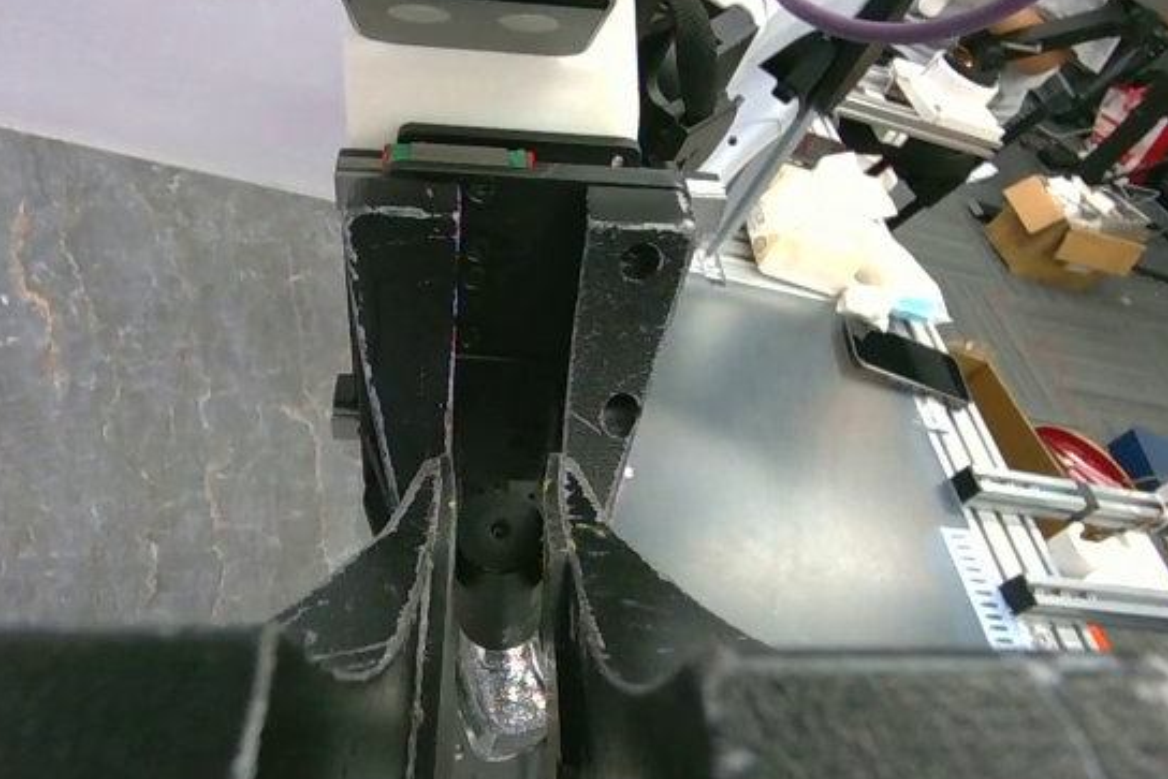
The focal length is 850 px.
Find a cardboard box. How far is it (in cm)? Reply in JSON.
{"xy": [1048, 247], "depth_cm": 282.4}
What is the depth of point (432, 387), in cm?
16.8
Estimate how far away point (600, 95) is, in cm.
16.5
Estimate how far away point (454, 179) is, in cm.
16.0
